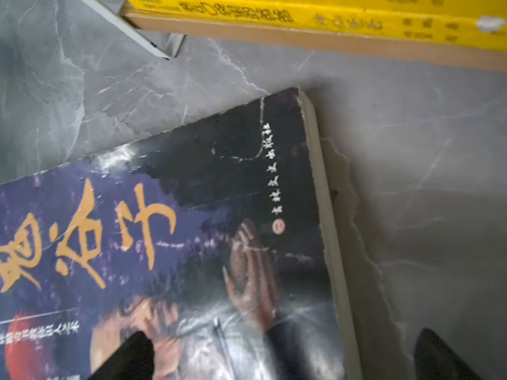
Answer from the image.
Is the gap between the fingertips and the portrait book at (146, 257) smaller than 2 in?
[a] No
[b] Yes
[a] No

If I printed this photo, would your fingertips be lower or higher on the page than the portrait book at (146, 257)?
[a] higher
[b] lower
[b] lower

